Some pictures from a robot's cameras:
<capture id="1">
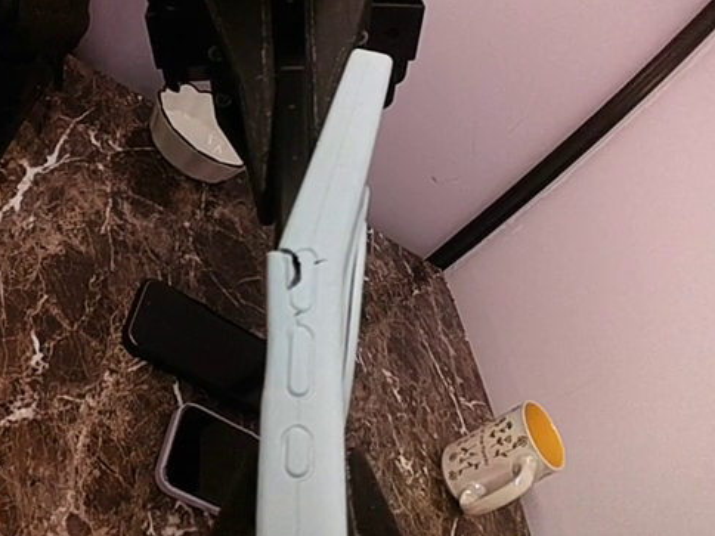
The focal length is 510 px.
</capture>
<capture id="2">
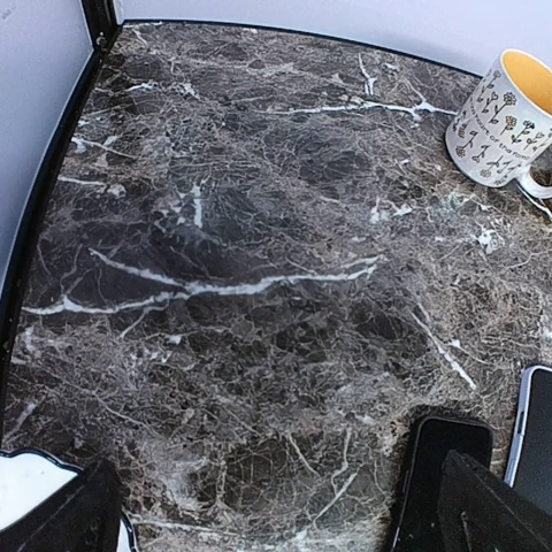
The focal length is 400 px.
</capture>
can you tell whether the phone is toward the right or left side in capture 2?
Right.
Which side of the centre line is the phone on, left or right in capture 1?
Left.
